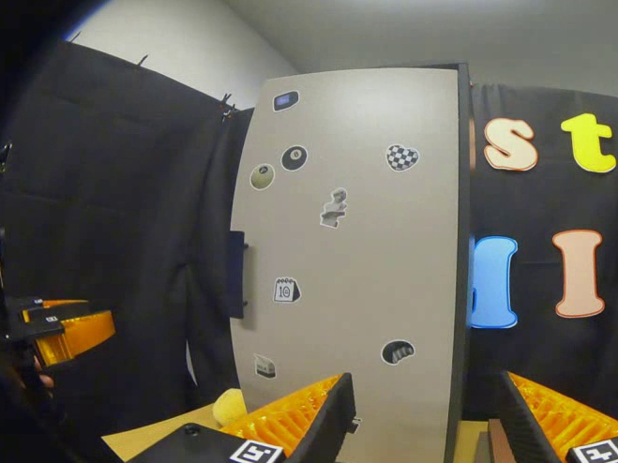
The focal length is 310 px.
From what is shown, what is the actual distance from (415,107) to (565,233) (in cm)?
64.0

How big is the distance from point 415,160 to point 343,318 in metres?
0.274

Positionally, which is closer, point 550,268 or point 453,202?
point 453,202

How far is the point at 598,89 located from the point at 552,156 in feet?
1.846

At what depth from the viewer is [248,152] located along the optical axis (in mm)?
523

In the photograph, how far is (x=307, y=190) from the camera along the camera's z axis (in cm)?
45.9

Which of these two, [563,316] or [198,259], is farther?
[198,259]

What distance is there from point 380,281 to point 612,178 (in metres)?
0.876

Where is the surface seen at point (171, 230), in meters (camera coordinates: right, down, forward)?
(-0.616, -0.019, 1.217)

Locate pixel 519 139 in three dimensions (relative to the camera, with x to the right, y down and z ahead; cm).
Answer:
(62.3, -35.6, 73.1)

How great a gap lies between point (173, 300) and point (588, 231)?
1504 millimetres

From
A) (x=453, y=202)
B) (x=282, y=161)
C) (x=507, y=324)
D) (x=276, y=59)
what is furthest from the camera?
(x=276, y=59)

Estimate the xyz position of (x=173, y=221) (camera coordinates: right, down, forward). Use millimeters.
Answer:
(-606, -58, 1225)

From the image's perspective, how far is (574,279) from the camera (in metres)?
0.577

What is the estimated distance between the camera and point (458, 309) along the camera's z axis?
34.0 centimetres

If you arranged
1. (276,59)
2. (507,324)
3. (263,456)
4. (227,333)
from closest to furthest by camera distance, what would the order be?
1. (263,456)
2. (507,324)
3. (227,333)
4. (276,59)

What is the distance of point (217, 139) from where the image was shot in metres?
1.310

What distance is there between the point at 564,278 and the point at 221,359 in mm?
1191

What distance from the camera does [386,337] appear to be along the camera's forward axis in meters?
0.375

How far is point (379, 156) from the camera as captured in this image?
0.421m

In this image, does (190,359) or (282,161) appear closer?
(282,161)

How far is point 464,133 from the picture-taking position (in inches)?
14.66

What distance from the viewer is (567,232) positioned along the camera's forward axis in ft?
2.016
